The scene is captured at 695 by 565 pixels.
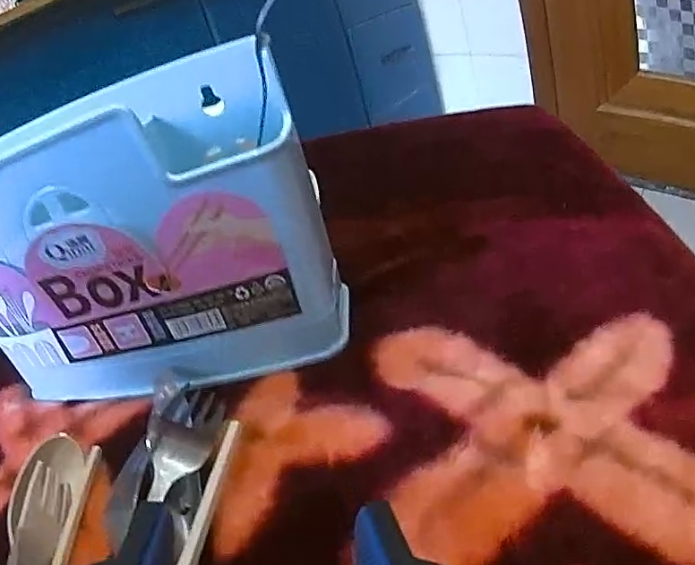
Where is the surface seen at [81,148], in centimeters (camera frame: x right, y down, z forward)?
(-10.0, -5.6, 19.1)

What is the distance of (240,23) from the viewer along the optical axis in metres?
0.935

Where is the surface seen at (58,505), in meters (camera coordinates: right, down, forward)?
(-0.119, 0.090, 0.192)

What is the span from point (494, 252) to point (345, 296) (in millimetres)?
88

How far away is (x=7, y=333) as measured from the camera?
0.247 m

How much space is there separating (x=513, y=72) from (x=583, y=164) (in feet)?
4.018

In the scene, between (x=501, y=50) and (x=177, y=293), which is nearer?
(x=177, y=293)

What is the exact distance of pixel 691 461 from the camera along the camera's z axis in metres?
0.161

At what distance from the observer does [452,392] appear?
220 millimetres

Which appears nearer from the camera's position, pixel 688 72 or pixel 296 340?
pixel 296 340

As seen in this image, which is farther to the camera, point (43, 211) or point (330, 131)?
point (330, 131)

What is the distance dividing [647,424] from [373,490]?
10.8 cm

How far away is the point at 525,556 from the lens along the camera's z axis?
14.8cm

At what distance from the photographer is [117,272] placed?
0.727ft

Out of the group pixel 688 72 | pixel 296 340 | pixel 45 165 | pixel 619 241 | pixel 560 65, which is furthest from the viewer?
pixel 560 65

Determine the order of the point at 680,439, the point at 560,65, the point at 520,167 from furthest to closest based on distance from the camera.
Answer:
the point at 560,65 → the point at 520,167 → the point at 680,439

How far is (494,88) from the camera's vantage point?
1.497m

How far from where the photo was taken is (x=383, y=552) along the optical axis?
3.71 inches

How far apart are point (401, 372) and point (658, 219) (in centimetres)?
19.5

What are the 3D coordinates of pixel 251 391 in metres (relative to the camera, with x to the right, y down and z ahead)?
(-0.044, 0.050, 0.249)

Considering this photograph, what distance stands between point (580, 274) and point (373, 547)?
213 mm

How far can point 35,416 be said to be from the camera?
0.261 m

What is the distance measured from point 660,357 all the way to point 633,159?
1.374 m
